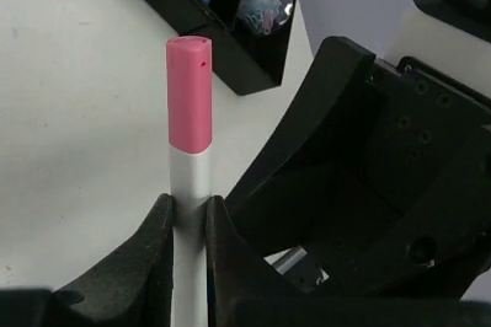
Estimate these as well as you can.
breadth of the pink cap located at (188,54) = 0.01 metres
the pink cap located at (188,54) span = 0.03 metres
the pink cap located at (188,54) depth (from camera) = 0.12 metres
